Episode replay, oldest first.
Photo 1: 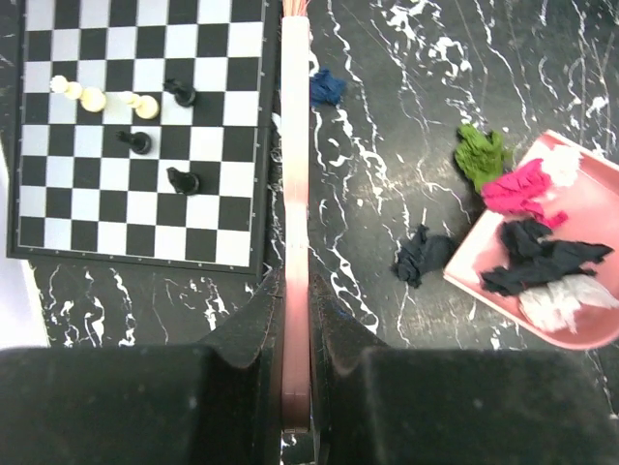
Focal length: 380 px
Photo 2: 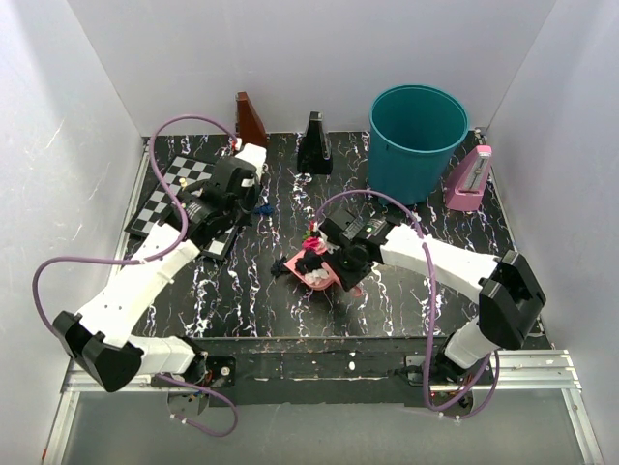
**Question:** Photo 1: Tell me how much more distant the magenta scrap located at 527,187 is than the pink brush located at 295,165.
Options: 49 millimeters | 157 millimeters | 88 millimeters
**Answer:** 157 millimeters

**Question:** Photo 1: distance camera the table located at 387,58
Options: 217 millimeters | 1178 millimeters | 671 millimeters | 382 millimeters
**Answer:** 382 millimeters

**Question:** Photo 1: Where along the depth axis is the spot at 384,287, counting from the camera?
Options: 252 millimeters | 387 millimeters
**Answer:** 387 millimeters

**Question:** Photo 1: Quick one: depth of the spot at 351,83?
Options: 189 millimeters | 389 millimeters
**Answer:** 389 millimeters

